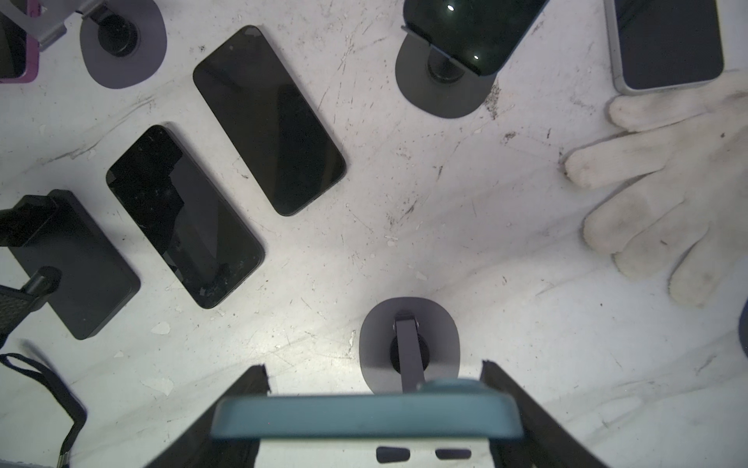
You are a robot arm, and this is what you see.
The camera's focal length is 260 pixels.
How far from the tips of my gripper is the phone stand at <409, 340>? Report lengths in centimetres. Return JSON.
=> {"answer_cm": 10.4}
